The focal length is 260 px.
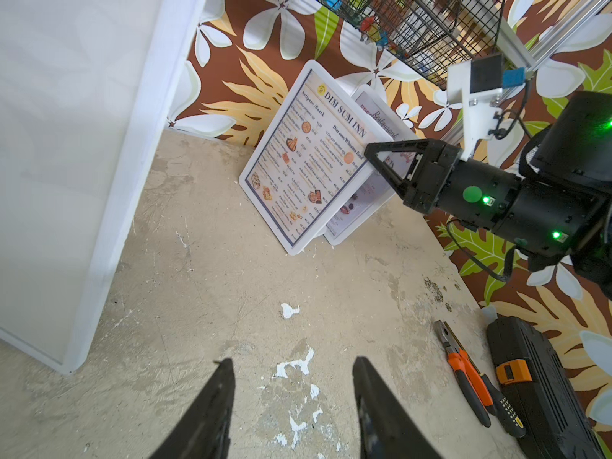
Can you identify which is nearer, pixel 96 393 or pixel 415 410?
pixel 96 393

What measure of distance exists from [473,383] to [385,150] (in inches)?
17.39

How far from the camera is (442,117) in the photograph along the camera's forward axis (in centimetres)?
71.5

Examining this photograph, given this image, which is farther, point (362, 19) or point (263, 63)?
point (263, 63)

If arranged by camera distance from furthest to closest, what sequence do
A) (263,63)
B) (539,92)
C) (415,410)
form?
(539,92) → (263,63) → (415,410)

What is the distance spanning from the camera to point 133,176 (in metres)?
0.13

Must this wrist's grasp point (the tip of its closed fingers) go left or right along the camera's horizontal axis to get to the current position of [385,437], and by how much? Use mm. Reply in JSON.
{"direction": "right", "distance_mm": 23}

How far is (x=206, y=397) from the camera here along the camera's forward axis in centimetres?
7.3

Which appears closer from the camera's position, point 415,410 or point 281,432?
point 281,432

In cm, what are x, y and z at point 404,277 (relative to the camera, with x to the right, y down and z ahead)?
(21.2, 9.6, 56.3)

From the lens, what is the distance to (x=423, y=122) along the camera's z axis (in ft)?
2.31

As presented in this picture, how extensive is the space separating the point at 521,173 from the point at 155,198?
0.43 metres

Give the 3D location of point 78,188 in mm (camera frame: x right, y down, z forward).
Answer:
(-126, -21, 138)

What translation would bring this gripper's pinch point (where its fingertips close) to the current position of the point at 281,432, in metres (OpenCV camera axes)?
(-0.024, 0.157, 0.185)

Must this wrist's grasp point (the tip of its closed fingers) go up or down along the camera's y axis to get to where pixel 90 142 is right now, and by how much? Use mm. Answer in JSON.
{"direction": "up", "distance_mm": 90}

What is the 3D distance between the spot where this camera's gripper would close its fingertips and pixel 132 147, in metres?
0.12

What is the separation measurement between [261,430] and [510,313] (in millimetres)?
691

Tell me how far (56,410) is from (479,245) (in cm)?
86.9

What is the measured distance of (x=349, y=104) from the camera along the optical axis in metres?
0.34

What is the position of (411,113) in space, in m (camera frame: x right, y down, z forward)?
(0.270, -0.278, 0.664)

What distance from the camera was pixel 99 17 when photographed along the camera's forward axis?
4.00 inches

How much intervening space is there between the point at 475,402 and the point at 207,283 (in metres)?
0.48

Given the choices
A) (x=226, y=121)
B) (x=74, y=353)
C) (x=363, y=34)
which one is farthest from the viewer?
(x=226, y=121)

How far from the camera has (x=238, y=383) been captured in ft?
0.93

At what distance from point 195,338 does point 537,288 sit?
0.75m

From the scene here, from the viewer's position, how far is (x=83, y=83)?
114mm

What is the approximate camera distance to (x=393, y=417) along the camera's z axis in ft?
0.22
